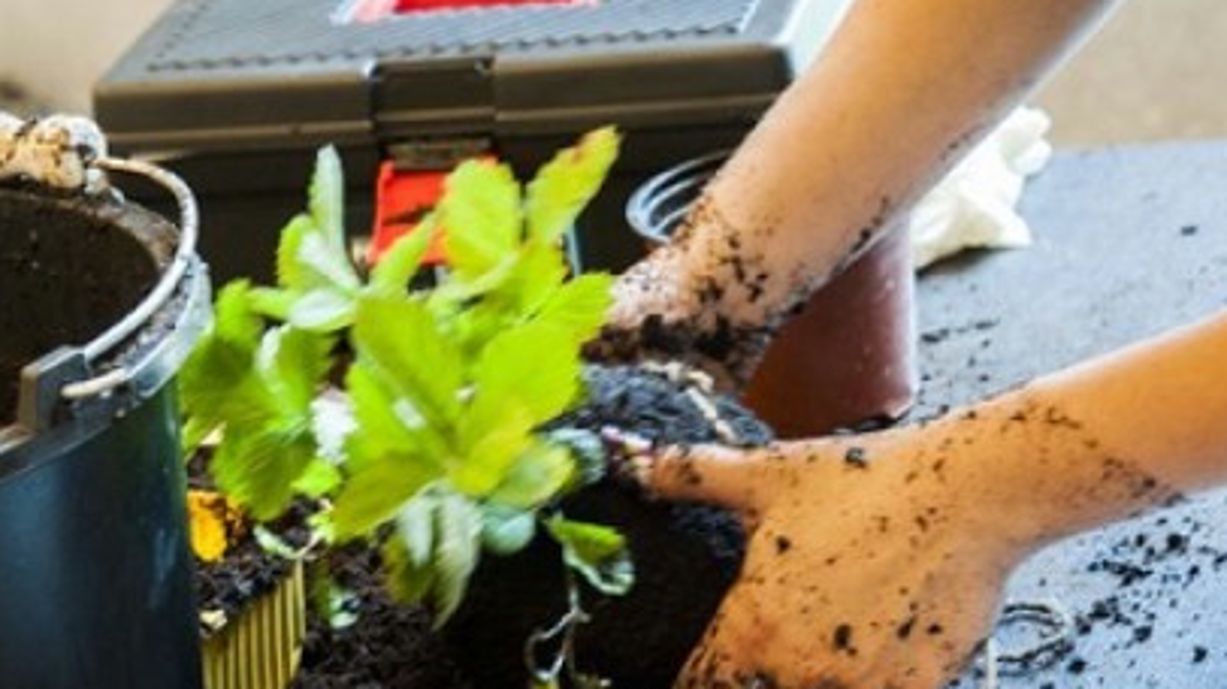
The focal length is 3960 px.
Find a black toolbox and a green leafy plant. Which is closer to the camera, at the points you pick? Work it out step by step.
Black toolbox: pixel (469, 74), depth ≈ 184.4 cm
Green leafy plant: pixel (418, 379), depth ≈ 139.1 cm
Depths: 139.1 < 184.4
Answer: green leafy plant
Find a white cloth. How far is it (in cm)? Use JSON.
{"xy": [983, 191], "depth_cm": 189.5}
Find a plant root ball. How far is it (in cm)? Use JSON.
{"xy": [657, 554], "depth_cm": 145.0}
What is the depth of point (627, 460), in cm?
144.9
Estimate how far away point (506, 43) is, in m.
1.858
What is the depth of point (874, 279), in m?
1.663
